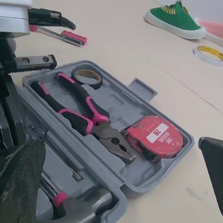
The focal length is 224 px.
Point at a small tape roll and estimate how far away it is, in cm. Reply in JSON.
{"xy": [85, 75], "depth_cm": 33.1}
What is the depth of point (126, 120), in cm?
27.5
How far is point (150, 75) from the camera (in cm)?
40.8
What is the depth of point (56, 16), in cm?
19.0
